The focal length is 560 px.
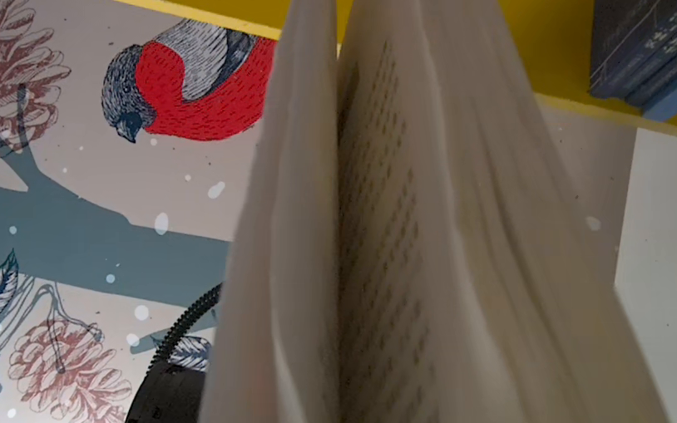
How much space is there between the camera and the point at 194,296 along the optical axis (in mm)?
713

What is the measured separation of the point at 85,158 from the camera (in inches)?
29.45

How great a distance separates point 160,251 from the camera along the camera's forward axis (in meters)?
0.724

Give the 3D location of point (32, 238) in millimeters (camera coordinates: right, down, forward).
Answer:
(-366, 31, 739)

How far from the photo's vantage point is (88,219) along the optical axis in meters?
0.737

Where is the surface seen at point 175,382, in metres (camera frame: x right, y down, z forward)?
(-0.086, 0.088, 0.321)

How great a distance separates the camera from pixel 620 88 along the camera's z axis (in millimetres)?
262

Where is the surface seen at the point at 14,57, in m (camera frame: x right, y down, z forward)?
(-0.403, -0.183, 0.773)

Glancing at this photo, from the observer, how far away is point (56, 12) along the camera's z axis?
2.548 ft

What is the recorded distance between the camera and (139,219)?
732 mm

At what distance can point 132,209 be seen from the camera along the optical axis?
73.4 cm

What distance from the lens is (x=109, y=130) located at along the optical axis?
75.1 cm
